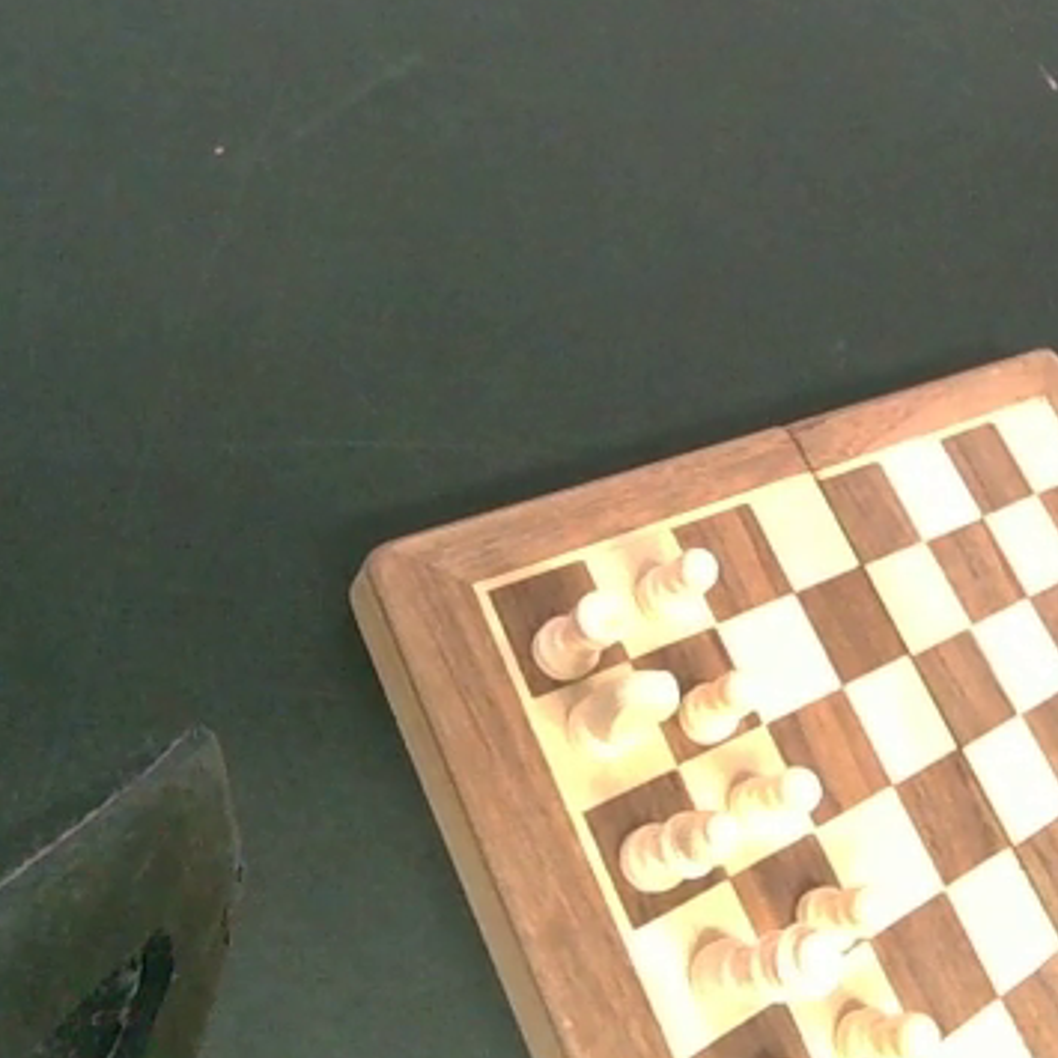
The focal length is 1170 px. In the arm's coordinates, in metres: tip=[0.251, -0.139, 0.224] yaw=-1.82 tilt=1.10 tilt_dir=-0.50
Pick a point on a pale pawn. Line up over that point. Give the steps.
Pale pawn: at (627, 704)
Spot straight below the gripper: (270, 1048)
Gap right in the picture ≈ 0.058 m
Gap up in the picture ≈ 0.071 m
Picture right, in the arm's axes = (cos(yaw), sin(yaw)) = (cos(-1.82), sin(-1.82)) = (-0.247, -0.969)
Picture up, in the arm's axes = (-sin(yaw), cos(yaw)) = (0.969, -0.247)
Move = gap right × picture right + gap up × picture up = 0.058 × (-0.247, -0.969) + 0.071 × (0.969, -0.247) = (0.054, -0.074) m
New position = tip + move = (0.251, -0.139) + (0.054, -0.074) = (0.305, -0.213) m
Length of the move = √(0.054² + (-0.074)²) = 0.092 m
Lined up to begin with (within 0.02 m)? 0.092 ≥ 0.02, so no
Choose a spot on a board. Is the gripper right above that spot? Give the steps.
Board: at (976, 627)
Spot straight below the gripper: (270, 1048)
Gap right in the picture ≈ 0.189 m
Gap up in the picture ≈ 0.126 m
Picture right, in the arm's axes = (cos(yaw), sin(yaw)) = (cos(-1.82), sin(-1.82)) = (-0.247, -0.969)
Picture up, in the arm's axes = (-sin(yaw), cos(yaw)) = (0.969, -0.247)
Move = gap right × picture right + gap up × picture up = 0.189 × (-0.247, -0.969) + 0.126 × (0.969, -0.247) = (0.075, -0.214) m
New position = tip + move = (0.251, -0.139) + (0.075, -0.214) = (0.326, -0.353) m
Length of the move = √(0.075² + (-0.214)²) = 0.227 m
Lined up (within 0.02 m)? 0.227 ≥ 0.02, so no
